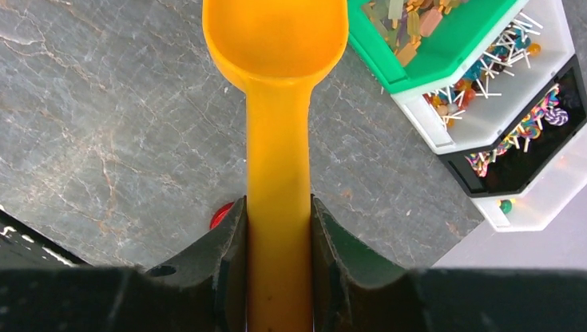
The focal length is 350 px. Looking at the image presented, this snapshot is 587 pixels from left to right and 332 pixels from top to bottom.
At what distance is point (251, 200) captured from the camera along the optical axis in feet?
0.384

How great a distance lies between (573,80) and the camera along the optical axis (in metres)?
0.429

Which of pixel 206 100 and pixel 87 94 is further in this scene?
pixel 206 100

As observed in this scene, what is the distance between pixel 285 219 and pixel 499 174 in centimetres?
48.8

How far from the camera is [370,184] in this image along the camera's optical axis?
1.522 feet

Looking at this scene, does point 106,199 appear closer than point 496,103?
Yes

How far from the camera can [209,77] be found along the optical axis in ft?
1.066

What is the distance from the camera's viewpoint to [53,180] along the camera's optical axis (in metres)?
0.305

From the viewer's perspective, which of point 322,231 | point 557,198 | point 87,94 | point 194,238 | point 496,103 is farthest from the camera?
point 557,198

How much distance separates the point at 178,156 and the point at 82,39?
0.129 meters

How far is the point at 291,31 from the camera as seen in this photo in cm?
13.1

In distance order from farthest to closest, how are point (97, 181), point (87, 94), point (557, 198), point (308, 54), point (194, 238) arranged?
point (557, 198)
point (194, 238)
point (97, 181)
point (87, 94)
point (308, 54)

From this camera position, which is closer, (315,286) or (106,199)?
(315,286)

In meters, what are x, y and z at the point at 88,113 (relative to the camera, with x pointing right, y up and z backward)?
(-0.180, 0.046, -0.295)

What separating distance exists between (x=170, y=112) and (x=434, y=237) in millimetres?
457

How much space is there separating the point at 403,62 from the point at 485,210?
0.978 feet

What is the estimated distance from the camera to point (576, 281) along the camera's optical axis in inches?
1.35

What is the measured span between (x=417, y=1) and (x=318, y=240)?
34.8 centimetres

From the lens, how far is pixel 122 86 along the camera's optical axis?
0.978ft

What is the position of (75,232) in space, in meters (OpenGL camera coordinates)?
(-0.215, -0.066, -0.332)

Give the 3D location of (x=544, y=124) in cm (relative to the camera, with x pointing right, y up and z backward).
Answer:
(35.6, 6.0, -49.6)

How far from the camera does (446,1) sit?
14.31 inches

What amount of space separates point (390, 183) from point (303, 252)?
1.268 ft
